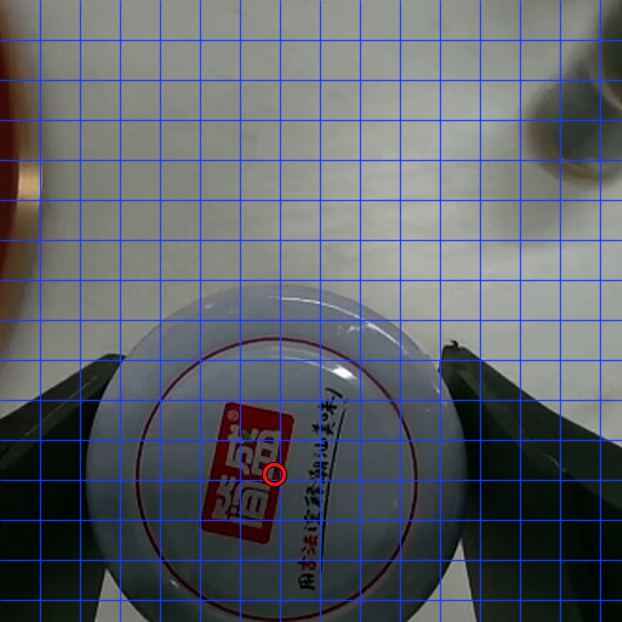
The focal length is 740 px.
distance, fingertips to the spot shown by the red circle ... 4.9 cm.
